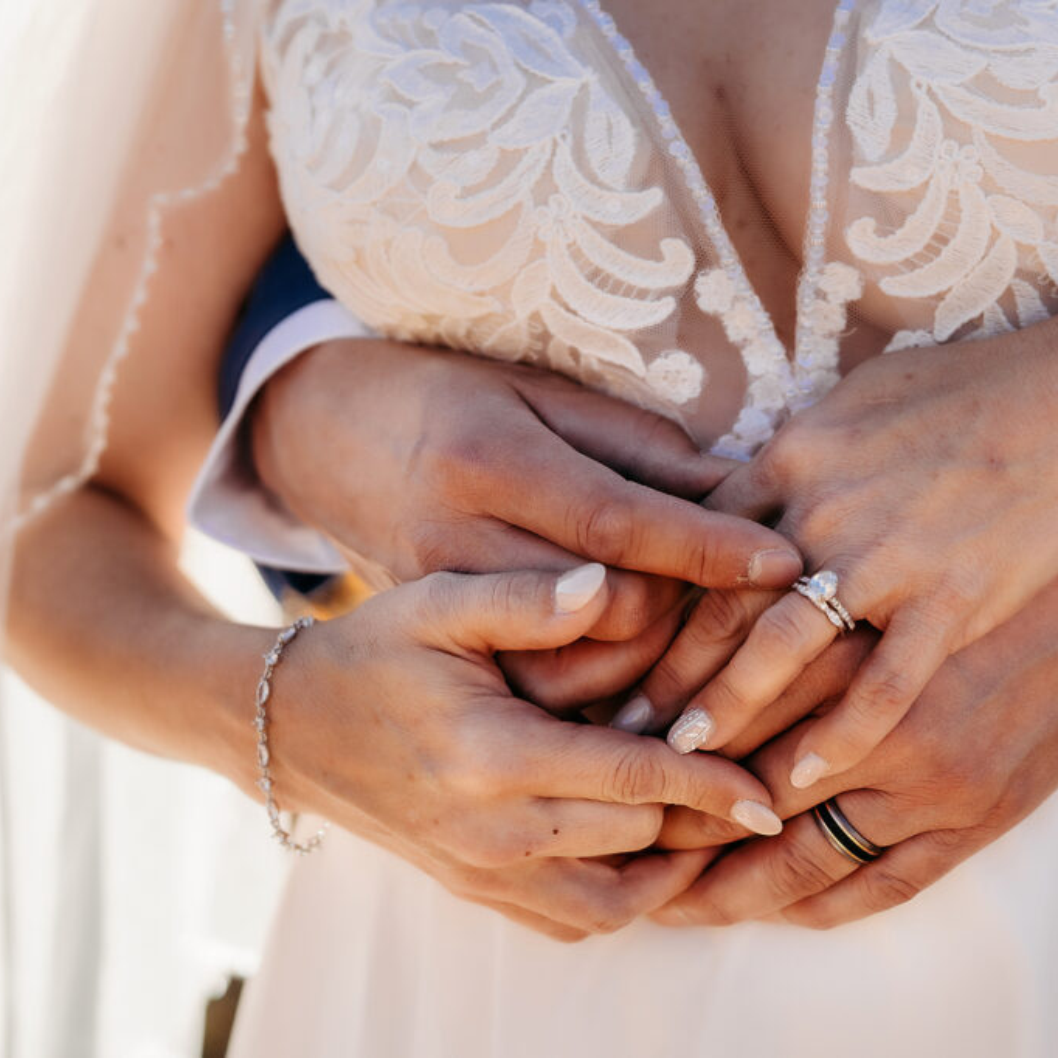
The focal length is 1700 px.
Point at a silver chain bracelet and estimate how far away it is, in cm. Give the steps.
Position in the image: (264, 743)
Opposite edges: (276, 636), (287, 849)
Apparent span = √((287 − 276)² + (849 − 636)²) = 213 px
Physical span ≈ 6.1 cm
Depth = focal length × physical span ÷ apparent span = 1700 × 6.1 ÷ 213 = 48.7 cm
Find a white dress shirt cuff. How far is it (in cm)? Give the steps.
Position in the image: (233, 461)
Opposite edges: (248, 553), (297, 312)
Apparent span = √((297 − 248)² + (553 − 312)²) = 246 px
Physical span ≈ 8.1 cm
Depth = focal length × physical span ÷ apparent span = 1700 × 8.1 ÷ 246 = 56.0 cm
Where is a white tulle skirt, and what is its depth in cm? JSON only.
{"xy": [948, 968], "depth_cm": 46.6}
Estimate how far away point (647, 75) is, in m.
0.477
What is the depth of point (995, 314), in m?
0.468
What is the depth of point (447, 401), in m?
0.483
